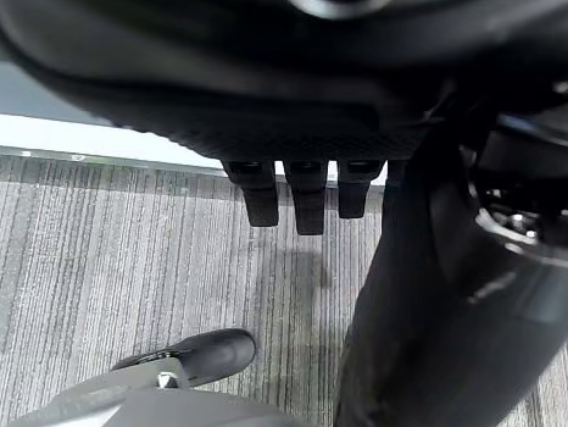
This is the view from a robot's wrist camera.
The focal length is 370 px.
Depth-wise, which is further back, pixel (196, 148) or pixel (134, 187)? pixel (134, 187)
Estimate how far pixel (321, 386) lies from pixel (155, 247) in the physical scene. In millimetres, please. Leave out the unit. 350
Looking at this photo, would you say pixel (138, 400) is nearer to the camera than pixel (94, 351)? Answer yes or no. yes
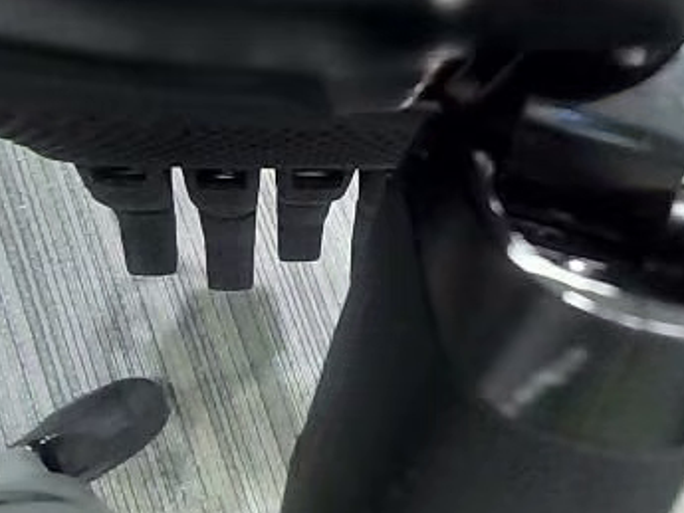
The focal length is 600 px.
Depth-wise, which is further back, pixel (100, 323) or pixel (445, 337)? pixel (100, 323)
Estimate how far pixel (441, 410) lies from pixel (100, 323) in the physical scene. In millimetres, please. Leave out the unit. 610
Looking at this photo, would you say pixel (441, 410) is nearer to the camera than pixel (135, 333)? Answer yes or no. yes
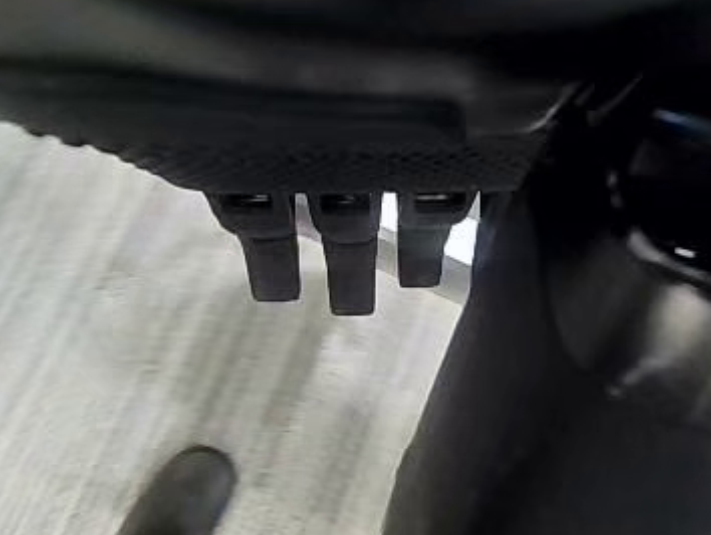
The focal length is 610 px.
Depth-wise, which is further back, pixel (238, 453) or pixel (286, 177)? pixel (238, 453)
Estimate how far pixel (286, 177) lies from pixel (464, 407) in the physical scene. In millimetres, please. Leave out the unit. 38
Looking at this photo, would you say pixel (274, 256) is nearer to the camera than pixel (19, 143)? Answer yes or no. yes
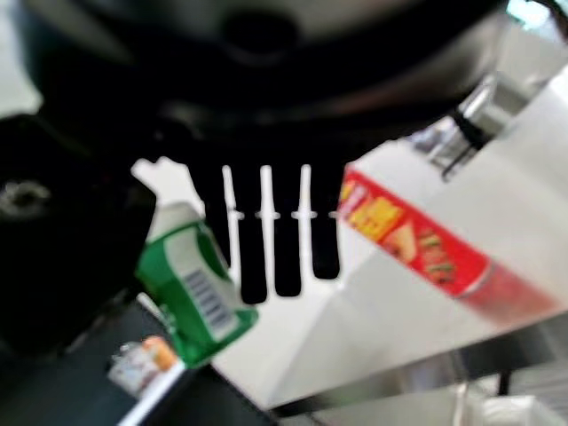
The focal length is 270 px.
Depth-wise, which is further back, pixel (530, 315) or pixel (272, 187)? pixel (530, 315)
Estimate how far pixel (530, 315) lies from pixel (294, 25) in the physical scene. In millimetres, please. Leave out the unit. 305
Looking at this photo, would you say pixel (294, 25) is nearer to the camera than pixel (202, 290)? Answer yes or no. yes
